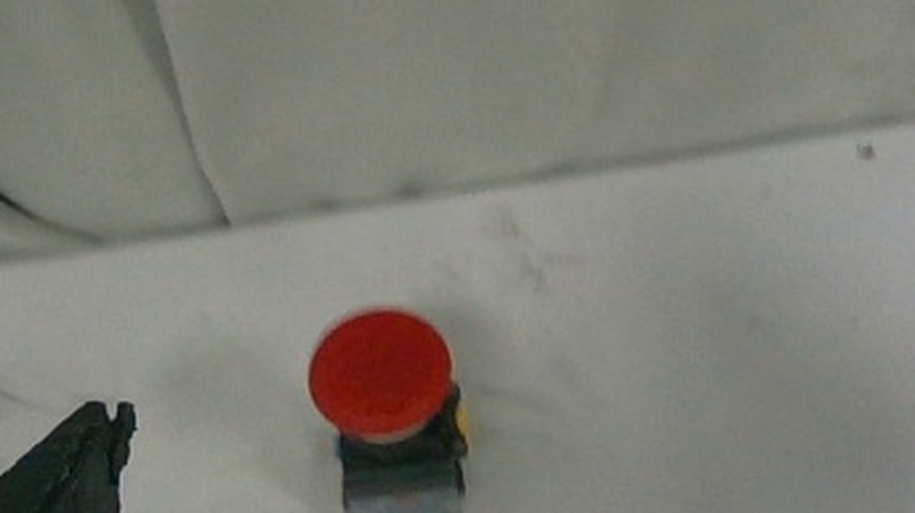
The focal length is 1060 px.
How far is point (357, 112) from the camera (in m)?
0.349
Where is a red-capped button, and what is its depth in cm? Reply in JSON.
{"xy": [381, 370], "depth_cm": 27.9}
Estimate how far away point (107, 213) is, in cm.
38.1
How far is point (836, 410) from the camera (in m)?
0.341
